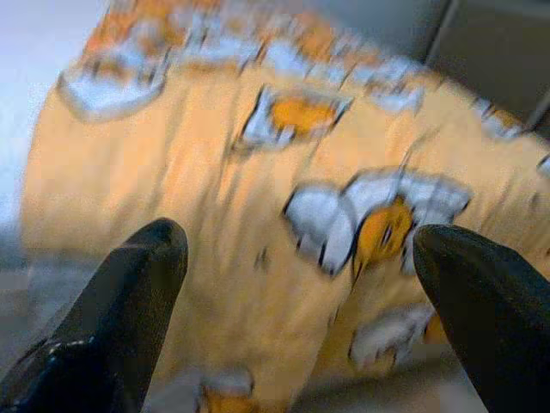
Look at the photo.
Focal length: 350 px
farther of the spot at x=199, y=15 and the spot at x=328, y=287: the spot at x=199, y=15
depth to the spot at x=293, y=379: 500 mm
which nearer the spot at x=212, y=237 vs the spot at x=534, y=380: the spot at x=534, y=380
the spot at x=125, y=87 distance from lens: 511 mm
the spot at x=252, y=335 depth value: 457 mm
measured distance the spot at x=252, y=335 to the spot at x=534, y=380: 427 mm
